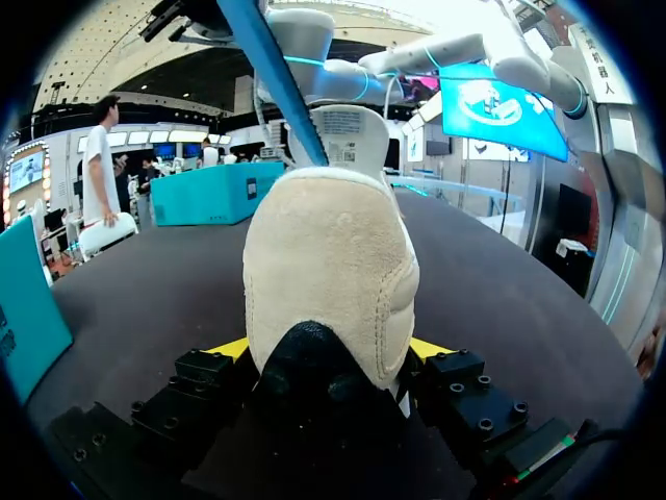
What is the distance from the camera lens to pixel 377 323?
6.5cm

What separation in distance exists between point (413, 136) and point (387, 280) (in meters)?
7.244

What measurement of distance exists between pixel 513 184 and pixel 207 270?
3.181m

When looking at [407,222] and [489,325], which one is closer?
[489,325]

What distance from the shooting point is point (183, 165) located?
14.868 ft

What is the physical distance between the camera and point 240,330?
0.164 m

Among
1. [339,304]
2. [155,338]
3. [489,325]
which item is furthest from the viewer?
[489,325]

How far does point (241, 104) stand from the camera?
5812 mm

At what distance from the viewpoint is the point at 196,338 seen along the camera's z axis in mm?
148

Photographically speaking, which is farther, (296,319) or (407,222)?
(407,222)

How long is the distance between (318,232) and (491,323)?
19.7 cm

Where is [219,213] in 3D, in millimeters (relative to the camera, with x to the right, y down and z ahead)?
(-257, -97, 454)

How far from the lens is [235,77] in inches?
201.22

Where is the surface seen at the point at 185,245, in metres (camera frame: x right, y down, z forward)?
(-0.272, -0.018, 0.348)

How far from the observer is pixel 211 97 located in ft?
16.988

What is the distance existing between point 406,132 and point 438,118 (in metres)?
1.369

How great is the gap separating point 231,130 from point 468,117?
300.83 inches

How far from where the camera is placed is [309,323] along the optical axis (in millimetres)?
64

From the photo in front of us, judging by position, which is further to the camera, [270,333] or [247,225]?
[247,225]

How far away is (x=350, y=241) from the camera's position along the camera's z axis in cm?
6.2

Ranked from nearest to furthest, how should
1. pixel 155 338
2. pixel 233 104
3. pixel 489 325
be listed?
pixel 155 338
pixel 489 325
pixel 233 104

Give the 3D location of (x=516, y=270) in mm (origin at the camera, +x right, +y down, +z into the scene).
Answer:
(293, 24, 255)

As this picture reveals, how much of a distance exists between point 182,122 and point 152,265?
26.211 ft
